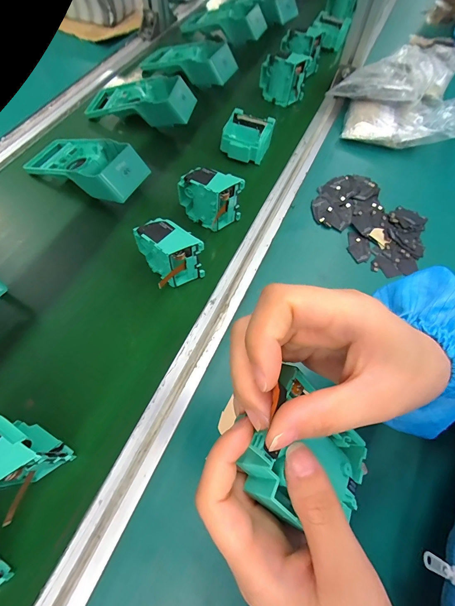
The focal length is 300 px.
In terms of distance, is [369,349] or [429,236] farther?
[429,236]

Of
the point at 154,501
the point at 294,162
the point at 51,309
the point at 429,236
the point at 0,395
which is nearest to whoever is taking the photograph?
the point at 154,501

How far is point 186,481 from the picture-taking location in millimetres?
297

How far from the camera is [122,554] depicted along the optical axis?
26.1cm

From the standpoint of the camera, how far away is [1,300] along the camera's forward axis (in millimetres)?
369

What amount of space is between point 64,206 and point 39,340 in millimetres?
212

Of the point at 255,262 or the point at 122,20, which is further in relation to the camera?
the point at 122,20

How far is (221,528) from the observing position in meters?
0.132

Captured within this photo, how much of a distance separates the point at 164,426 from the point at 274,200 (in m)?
0.351

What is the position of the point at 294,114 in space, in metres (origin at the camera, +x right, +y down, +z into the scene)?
(0.130, -0.367, 0.585)

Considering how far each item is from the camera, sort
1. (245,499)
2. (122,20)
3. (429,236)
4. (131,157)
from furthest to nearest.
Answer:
1. (429,236)
2. (122,20)
3. (131,157)
4. (245,499)

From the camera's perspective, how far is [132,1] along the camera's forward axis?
27.80 inches

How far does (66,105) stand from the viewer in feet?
1.819

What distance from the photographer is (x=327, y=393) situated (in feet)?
0.438

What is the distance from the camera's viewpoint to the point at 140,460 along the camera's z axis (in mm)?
296

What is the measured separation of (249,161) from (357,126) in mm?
200

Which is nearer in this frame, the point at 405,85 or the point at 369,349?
the point at 369,349

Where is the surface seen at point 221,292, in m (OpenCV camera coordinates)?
(-0.008, -0.013, 0.386)

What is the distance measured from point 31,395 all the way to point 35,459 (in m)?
0.110

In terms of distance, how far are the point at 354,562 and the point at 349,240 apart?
0.390 meters

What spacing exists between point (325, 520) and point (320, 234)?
37.2 cm

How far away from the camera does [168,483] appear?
29.3 centimetres

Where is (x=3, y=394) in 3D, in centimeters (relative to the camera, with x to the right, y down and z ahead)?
(-23.7, 9.7, 31.9)
